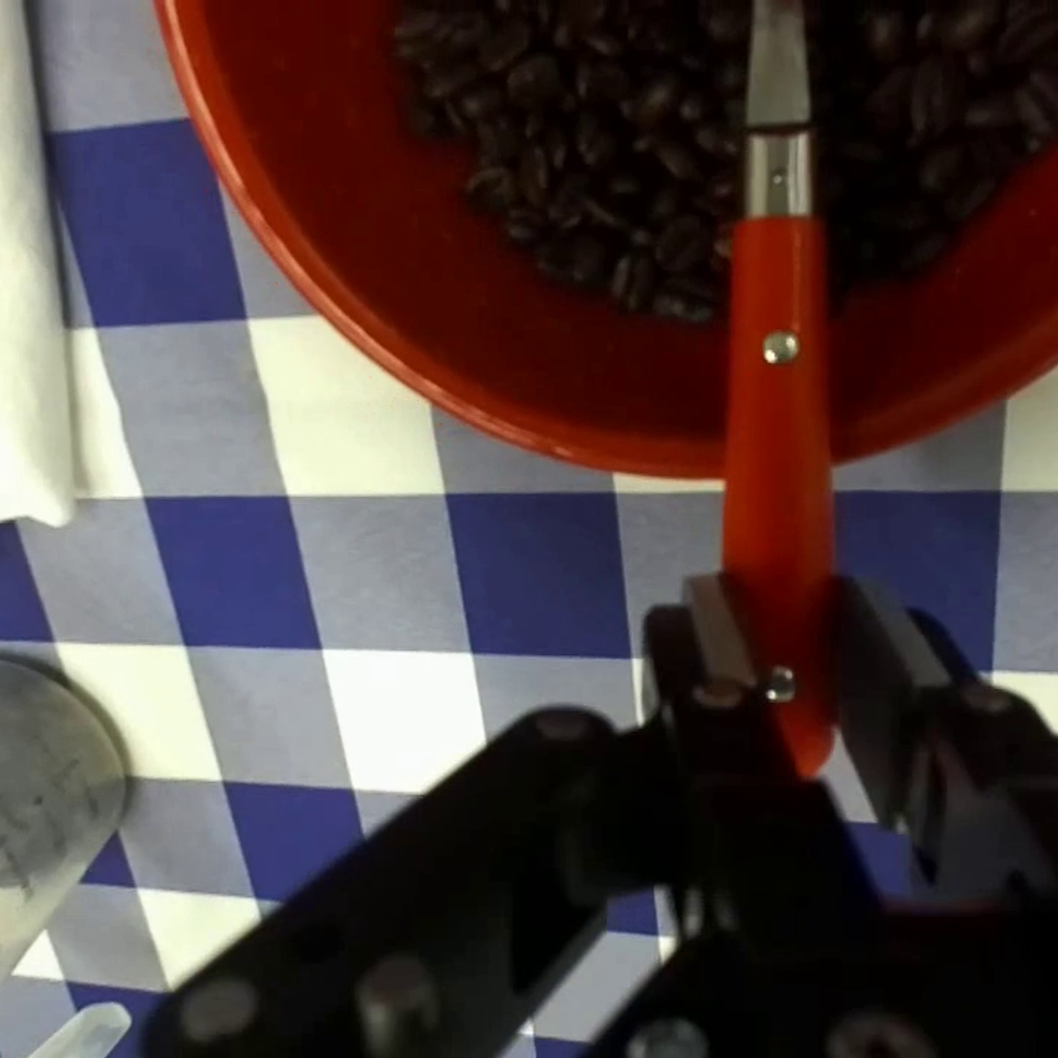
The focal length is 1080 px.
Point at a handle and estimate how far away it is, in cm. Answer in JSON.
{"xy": [776, 519], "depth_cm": 15.9}
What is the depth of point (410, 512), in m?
0.254
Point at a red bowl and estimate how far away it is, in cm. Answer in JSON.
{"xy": [579, 379], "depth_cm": 19.1}
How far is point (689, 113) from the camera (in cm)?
18.9
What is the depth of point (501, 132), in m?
0.198
